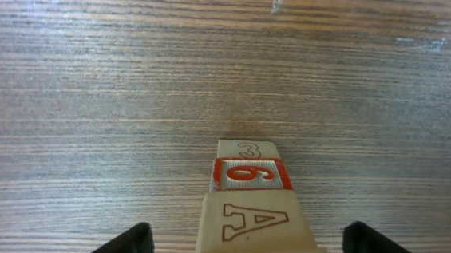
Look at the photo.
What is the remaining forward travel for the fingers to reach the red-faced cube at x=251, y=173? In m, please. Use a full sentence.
The along-axis distance from the fingertips to the red-faced cube at x=251, y=173 works out to 0.012 metres.
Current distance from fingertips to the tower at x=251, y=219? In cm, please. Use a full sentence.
The gap from the gripper tips to the tower at x=251, y=219 is around 2.7 centimetres.
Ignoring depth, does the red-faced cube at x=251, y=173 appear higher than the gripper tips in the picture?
Yes.
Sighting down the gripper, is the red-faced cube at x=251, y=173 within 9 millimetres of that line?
No
